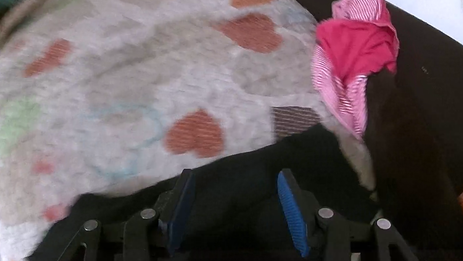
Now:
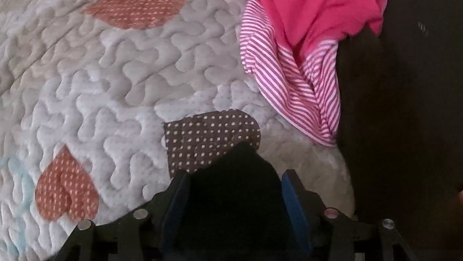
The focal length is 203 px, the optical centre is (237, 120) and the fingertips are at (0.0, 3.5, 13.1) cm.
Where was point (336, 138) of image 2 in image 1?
[363, 134]
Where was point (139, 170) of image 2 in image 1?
[256, 129]
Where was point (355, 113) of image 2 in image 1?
[375, 118]
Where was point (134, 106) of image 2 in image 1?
[253, 93]
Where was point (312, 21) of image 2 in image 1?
[353, 63]
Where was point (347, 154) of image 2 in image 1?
[370, 145]
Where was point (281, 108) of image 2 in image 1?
[334, 112]
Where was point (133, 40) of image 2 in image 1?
[252, 57]
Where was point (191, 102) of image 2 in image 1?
[287, 99]
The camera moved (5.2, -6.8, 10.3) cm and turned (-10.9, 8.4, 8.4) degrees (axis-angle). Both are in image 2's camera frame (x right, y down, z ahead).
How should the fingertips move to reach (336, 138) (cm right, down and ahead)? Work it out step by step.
Same point in image 1: (363, 134)
Lens distortion: large, but it mostly cancels out here
With the camera's turn undone = (363, 134) rotated by (10.9, -8.4, -8.4) degrees = (324, 80)
Disparity in y = 80 - 138 = -58 px
Pixels from centre = 80 - 120 = -40 px
Depth = (focal length * move down - pixels from centre * move ahead) / disparity = (203 * (-6.8) - (-40) * 10.3) / (-58) = (-1380.4 - (-412)) / (-58) = -968.4 / (-58) = 16.7 cm
Right of the camera ~ 9.0 cm
Down from the camera ~ 1.6 cm
Offset = (right, down, depth) - fingertips = (9.0, 1.6, 16.7) - (0.0, 3.5, 13.1) = (9.0, -1.9, 3.6) cm
Would the fingertips close on that exact spot? no
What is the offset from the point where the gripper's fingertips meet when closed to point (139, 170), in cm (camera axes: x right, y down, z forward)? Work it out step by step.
Same point in image 1: (256, 129)
Lens distortion: too large to triangulate
Depth ~ 12.5 cm
Right of the camera ~ -6.7 cm
Down from the camera ~ 3.4 cm
Offset = (right, down, depth) - fingertips = (-6.7, 3.4, 12.5) - (0.0, 3.5, 13.1) = (-6.7, -0.1, -0.6) cm
Would the fingertips close on that exact spot? no
